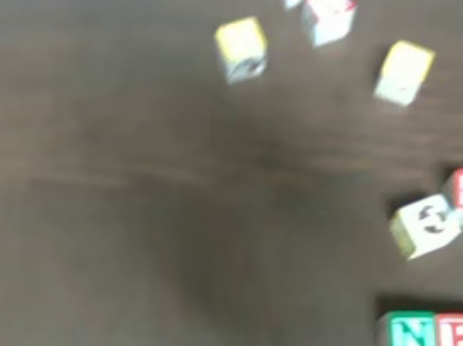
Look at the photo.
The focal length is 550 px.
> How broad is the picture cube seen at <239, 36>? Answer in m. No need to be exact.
0.04 m
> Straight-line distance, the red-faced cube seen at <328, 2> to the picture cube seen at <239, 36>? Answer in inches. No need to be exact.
3 in
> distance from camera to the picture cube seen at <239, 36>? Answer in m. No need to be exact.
0.41 m
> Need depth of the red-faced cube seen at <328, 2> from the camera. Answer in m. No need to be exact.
0.43 m
